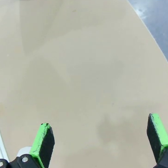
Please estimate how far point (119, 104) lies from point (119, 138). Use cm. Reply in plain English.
Best guess: 7.6 cm.
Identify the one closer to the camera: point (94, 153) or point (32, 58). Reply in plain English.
Point (94, 153) is closer to the camera.
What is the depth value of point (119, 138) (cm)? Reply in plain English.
35.7 cm or so.
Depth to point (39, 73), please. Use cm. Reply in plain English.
That's 44.0 cm.
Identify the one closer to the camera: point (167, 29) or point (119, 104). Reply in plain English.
Point (119, 104) is closer to the camera.
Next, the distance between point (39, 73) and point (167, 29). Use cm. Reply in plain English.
My estimate is 110.1 cm.
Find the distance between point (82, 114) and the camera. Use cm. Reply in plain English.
Around 39.0 cm.
